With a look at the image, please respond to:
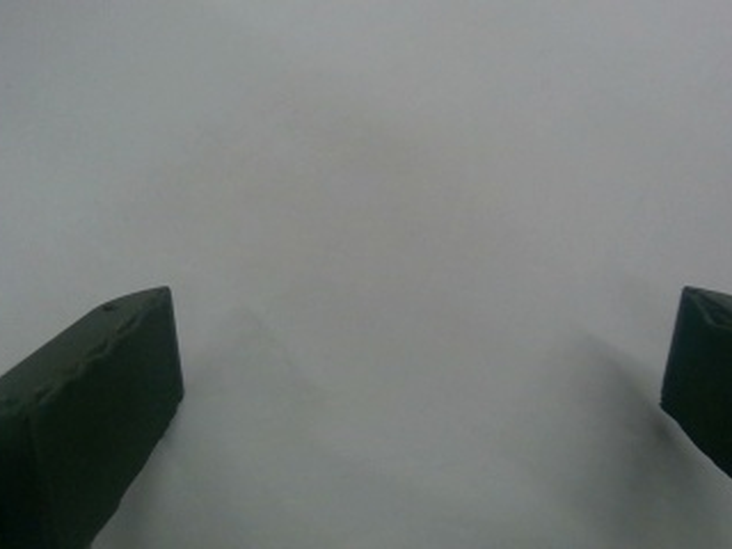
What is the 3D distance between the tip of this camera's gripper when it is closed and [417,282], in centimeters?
0.7

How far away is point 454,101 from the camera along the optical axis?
0.451 ft

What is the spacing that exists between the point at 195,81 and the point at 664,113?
5.21 inches

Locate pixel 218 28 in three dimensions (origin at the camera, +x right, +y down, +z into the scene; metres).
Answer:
(-0.044, -0.073, 0.148)

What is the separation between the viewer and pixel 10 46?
0.465 ft

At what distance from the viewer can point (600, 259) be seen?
4.56 inches

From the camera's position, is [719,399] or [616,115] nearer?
[719,399]

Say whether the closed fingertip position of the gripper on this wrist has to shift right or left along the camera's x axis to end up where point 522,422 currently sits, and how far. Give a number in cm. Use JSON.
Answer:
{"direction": "right", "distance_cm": 2.0}

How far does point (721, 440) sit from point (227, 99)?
132 millimetres

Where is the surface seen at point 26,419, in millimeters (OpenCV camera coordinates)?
(-35, 15, 52)

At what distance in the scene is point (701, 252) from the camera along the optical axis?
0.118 m

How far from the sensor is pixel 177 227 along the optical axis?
116 millimetres

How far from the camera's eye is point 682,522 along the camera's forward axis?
9.1cm

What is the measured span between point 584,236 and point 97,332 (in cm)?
10.4

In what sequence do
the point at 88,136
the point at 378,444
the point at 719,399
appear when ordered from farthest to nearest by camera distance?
the point at 88,136
the point at 378,444
the point at 719,399

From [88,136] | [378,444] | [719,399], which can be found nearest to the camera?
[719,399]

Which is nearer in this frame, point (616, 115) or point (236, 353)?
point (236, 353)

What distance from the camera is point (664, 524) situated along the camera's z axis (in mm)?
91

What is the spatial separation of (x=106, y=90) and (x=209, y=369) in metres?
0.086

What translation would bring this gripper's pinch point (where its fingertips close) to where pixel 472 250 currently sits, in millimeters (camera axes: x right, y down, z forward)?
(14, -14, 4)

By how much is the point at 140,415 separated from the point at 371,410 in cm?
4.3

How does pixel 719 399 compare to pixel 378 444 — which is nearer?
pixel 719 399

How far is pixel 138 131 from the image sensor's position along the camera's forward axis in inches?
5.07

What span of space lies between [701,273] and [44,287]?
149 millimetres

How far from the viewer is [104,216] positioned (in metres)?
0.117

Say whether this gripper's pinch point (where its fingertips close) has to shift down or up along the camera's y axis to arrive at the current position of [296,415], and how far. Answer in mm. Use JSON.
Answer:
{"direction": "down", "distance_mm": 19}

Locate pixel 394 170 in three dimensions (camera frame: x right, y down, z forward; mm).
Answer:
(7, -26, 126)
